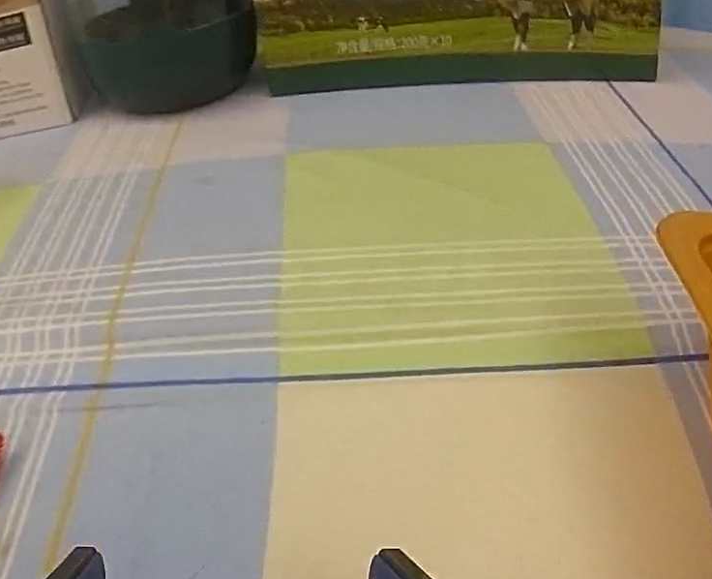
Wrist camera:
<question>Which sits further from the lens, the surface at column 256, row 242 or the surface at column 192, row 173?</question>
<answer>The surface at column 192, row 173.</answer>
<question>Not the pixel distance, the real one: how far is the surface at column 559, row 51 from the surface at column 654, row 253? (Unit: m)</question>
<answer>About 0.202 metres.</answer>
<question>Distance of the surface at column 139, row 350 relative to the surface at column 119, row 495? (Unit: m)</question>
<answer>About 0.072 metres.</answer>
